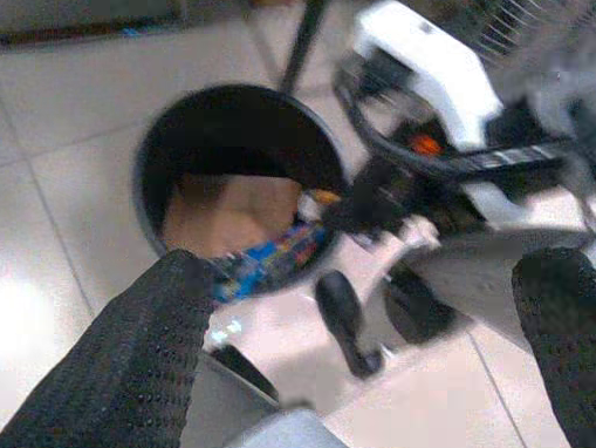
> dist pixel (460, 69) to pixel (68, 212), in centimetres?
Estimated: 66.5 centimetres.
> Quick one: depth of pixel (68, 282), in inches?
Somewhere near 27.4 inches.
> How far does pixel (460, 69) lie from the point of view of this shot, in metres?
Its depth is about 0.187 metres.
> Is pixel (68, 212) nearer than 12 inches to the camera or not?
No.
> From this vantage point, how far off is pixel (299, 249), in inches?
23.8 inches.
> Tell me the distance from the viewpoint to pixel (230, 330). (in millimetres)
That's 729 millimetres.
